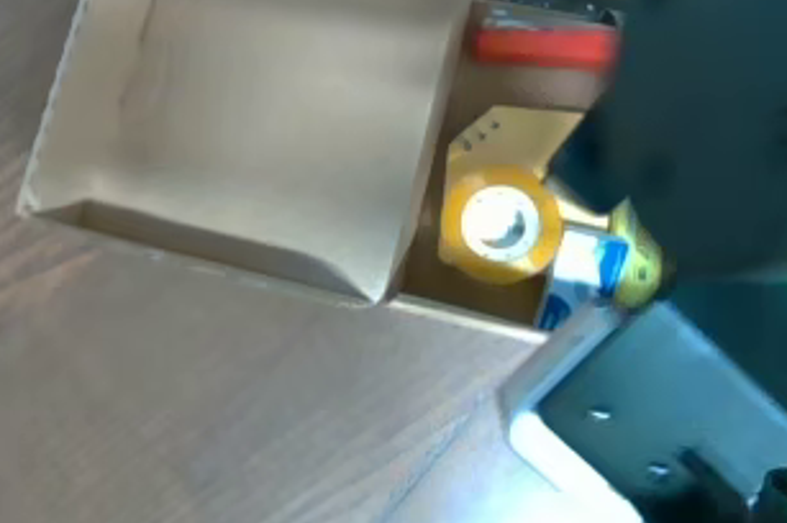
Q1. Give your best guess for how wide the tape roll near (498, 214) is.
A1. 5.6 centimeters.

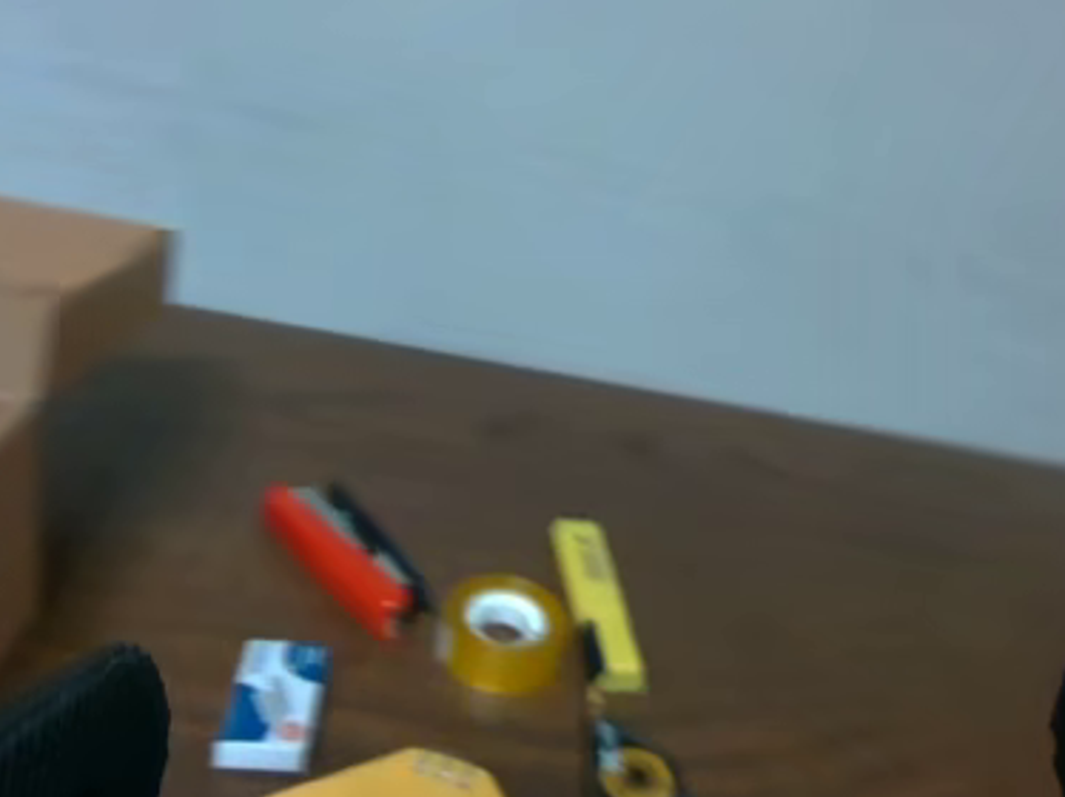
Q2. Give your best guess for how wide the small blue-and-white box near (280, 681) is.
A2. 3.3 centimeters.

